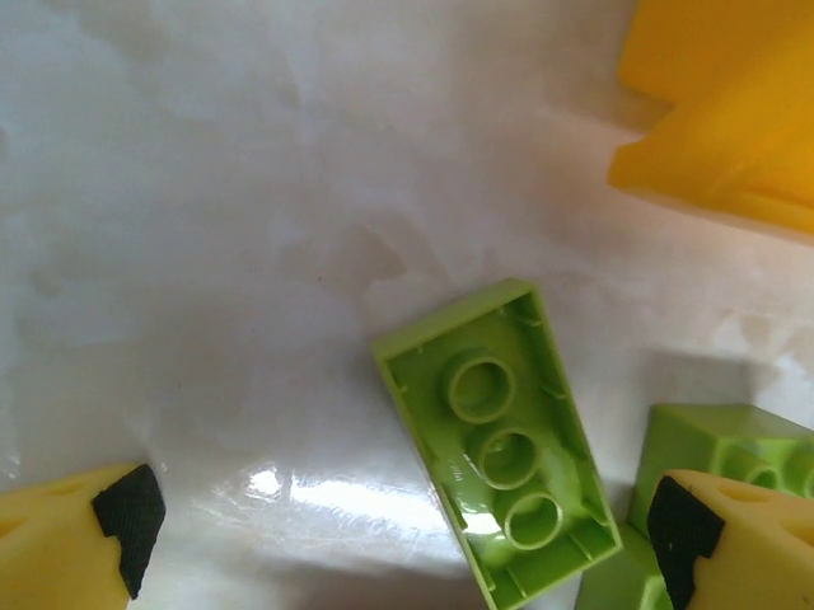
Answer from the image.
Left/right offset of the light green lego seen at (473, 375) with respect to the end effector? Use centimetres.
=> Right 1.4 centimetres
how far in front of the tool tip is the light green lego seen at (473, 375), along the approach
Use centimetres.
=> 1.5 centimetres
